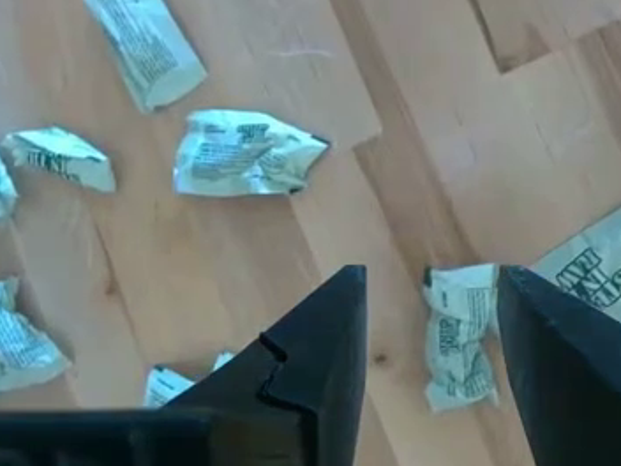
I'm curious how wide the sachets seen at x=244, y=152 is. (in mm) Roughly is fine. 30 mm
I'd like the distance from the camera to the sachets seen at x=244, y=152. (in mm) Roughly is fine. 207 mm
